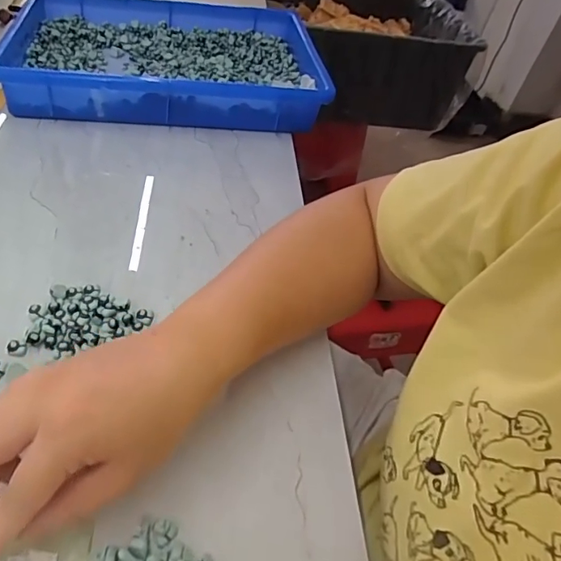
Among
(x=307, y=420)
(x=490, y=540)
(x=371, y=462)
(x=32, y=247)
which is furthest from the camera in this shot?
(x=371, y=462)

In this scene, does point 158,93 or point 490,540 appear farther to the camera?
point 158,93

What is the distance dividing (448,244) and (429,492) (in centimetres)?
13.6

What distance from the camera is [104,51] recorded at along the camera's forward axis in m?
0.595

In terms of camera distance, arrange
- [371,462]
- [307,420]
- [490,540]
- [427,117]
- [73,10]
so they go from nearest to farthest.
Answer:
[490,540] → [307,420] → [371,462] → [73,10] → [427,117]

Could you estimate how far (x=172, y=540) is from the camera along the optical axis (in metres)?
0.286

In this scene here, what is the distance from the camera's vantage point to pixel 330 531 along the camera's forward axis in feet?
1.014

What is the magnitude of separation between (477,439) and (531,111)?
259.3 centimetres

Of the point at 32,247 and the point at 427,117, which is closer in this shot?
the point at 32,247

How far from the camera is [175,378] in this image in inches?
10.47

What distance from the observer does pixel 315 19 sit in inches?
51.23

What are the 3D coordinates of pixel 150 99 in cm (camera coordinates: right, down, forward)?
(-14.2, -19.6, 49.0)

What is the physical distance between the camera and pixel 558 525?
9.71 inches

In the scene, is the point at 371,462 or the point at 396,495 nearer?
the point at 396,495

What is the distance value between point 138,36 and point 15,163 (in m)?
0.297

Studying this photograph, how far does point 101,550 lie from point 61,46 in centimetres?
55.1

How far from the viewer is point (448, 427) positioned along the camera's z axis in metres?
0.295

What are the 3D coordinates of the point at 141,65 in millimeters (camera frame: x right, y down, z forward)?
(-184, -282, 585)

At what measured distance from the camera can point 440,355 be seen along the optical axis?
31.8 centimetres

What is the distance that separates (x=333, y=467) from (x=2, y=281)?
26.5 cm

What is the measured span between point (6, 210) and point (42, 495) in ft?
0.868

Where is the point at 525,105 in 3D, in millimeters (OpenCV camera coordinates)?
(1179, -873, 2412)

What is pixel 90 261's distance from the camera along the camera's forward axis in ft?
1.256
